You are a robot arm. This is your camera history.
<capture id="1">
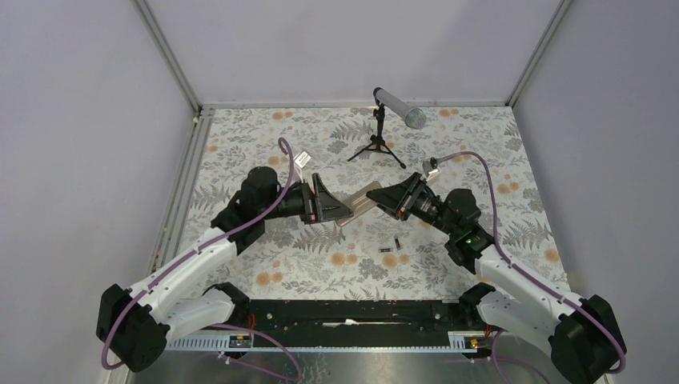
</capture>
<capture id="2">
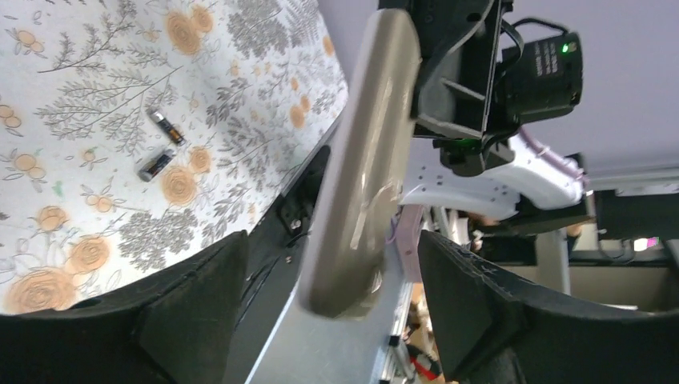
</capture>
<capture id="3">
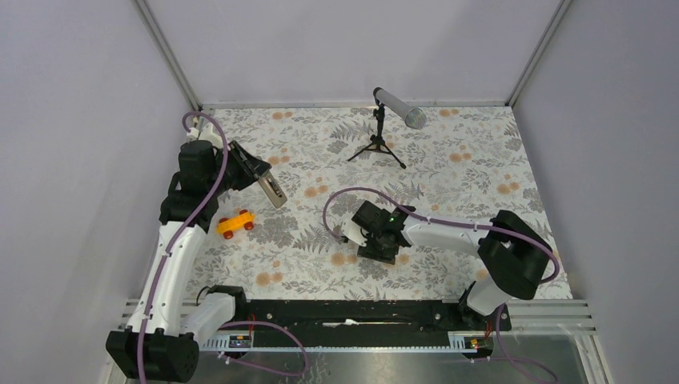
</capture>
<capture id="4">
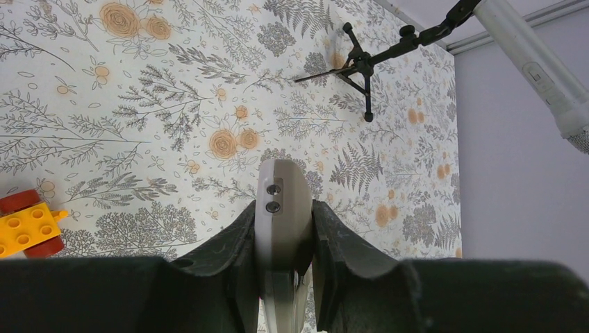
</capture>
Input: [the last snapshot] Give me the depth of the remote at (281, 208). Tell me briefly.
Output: That's 4.2 in.
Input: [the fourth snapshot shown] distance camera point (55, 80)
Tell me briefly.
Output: Approximately 11.6 in.
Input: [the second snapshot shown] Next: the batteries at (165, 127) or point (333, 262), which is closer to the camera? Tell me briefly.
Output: Point (333, 262) is nearer the lens.
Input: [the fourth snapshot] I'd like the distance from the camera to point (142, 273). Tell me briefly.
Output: Somewhere near 1.3 in.
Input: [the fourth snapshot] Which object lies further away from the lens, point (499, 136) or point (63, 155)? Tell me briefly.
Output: Looks like point (499, 136).
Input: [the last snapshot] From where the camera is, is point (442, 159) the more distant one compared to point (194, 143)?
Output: Yes.
